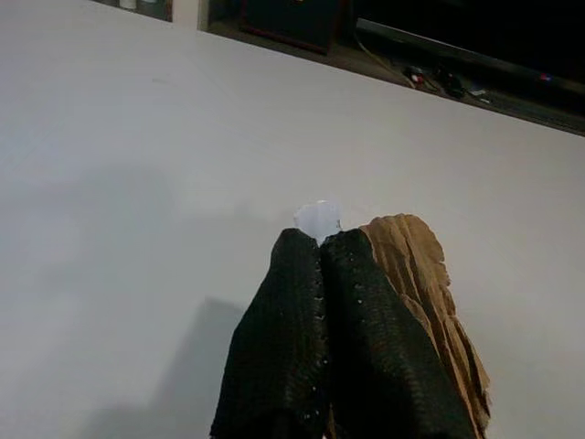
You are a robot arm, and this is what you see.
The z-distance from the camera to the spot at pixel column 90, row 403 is 13.7 cm.
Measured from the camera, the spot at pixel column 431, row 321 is 10.7 cm away.
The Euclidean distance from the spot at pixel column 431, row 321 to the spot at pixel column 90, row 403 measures 12.6 cm.
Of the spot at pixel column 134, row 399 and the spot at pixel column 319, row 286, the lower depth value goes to the spot at pixel column 319, row 286.
